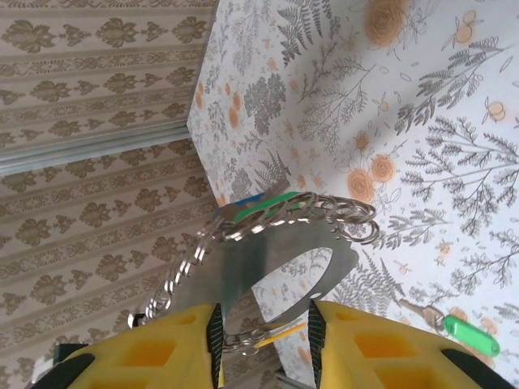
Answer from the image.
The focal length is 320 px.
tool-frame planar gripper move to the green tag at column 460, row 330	19.2 cm right and 17.5 cm down
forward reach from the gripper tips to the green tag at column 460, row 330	14.8 cm
